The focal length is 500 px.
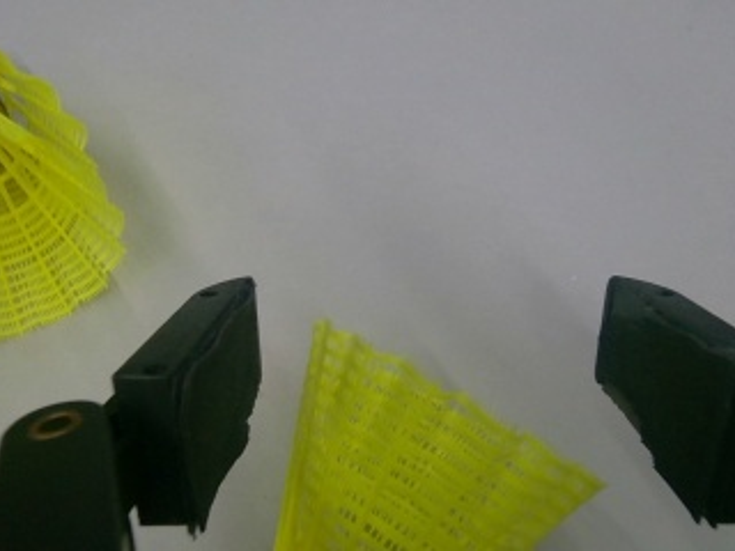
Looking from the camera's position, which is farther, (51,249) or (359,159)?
(359,159)

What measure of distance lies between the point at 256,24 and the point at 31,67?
0.09m

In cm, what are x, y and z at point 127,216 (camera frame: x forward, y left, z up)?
(15.7, 7.5, 1.8)

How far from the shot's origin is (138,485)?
6.5cm

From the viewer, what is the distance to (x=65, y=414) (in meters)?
0.07

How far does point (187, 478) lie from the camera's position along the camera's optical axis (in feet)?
0.21

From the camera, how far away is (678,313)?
8.0 centimetres

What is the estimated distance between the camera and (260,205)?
161 mm

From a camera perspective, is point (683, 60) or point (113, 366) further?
point (683, 60)

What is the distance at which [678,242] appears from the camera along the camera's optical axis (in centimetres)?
15.9

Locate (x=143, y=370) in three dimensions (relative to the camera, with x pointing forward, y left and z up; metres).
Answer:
(0.066, 0.029, -0.012)

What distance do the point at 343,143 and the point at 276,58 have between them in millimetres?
50

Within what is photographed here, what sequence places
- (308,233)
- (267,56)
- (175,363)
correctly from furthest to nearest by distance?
(267,56)
(308,233)
(175,363)

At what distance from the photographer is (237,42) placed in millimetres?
197

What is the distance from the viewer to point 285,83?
0.19 meters

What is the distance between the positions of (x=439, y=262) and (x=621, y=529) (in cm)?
8.4

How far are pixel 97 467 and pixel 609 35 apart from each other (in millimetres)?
237

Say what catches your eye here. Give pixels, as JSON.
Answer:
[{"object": "yellow shuttlecock", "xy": [416, 471]}]
